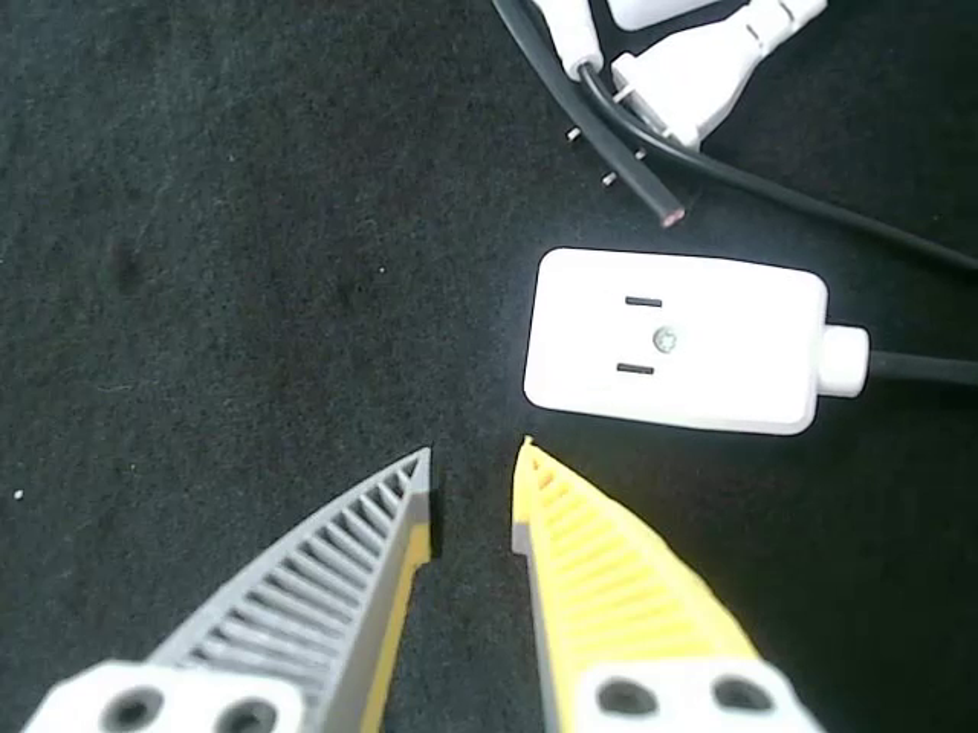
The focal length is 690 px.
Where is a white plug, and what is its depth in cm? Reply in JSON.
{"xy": [688, 342], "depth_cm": 11.6}
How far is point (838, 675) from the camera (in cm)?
12.3
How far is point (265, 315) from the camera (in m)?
0.165
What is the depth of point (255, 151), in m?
0.172
